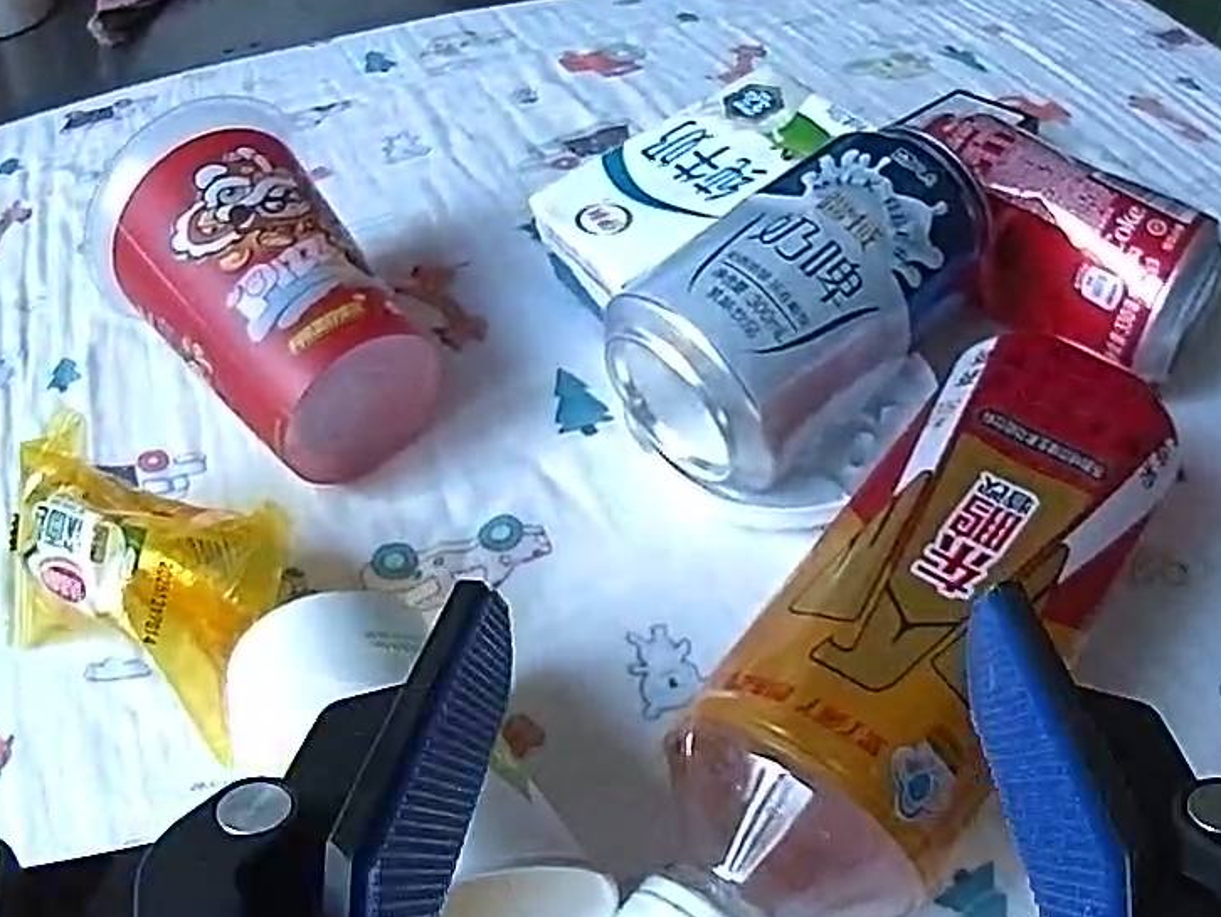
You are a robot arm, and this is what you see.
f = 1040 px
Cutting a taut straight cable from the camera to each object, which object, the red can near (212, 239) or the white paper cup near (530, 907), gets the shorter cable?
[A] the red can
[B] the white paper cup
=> [B]
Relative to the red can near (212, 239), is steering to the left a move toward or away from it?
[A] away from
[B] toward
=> [B]
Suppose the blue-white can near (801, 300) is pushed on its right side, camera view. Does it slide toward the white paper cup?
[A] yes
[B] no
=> [A]
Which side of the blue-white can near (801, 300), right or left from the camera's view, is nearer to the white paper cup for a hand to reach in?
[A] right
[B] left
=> [B]
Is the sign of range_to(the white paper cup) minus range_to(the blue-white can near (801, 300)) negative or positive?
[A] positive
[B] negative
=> [B]
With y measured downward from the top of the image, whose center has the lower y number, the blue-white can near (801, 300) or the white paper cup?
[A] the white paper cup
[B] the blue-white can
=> [B]
